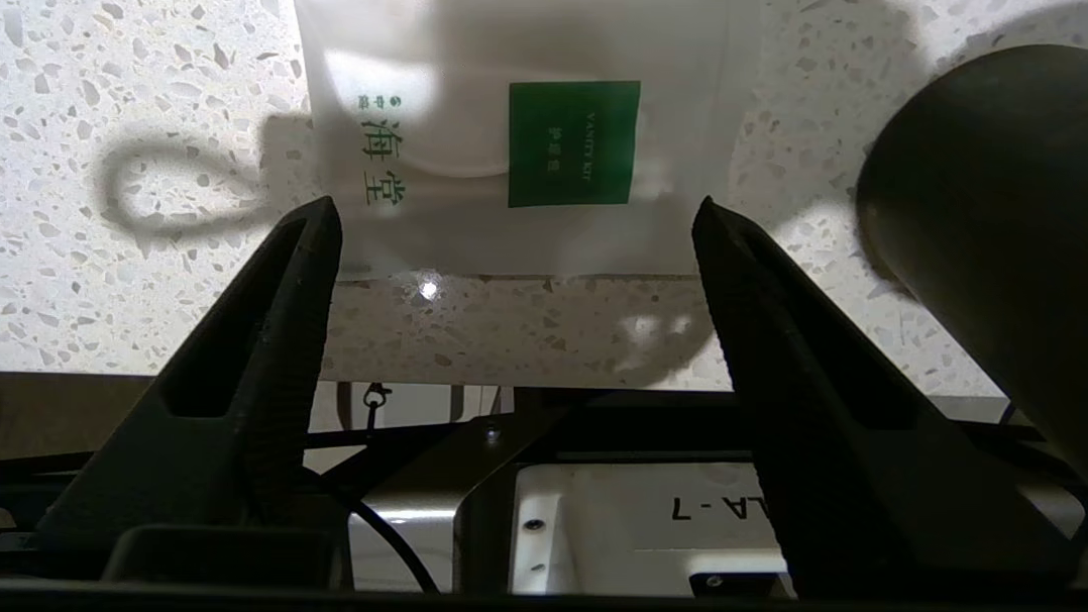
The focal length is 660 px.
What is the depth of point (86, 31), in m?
0.142
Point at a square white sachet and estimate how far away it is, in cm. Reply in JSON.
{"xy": [525, 132], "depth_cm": 14.9}
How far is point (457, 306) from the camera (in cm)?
17.6
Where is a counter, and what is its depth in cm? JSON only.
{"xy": [22, 87], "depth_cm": 14.7}
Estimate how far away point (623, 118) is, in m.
0.148
